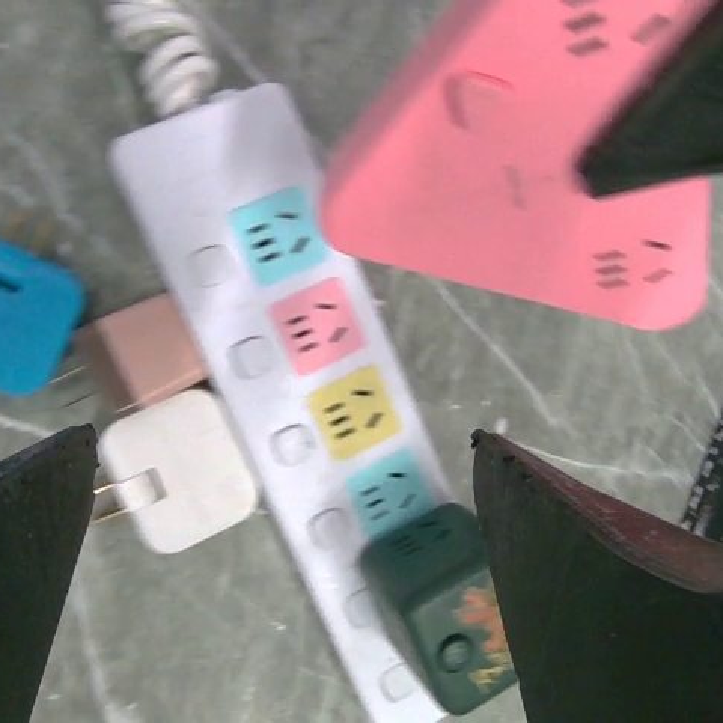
The true width of the white charger at x=170, y=452 is two inches.
Relative to the camera, the white charger at x=170, y=452 sits at a depth of eleven inches.
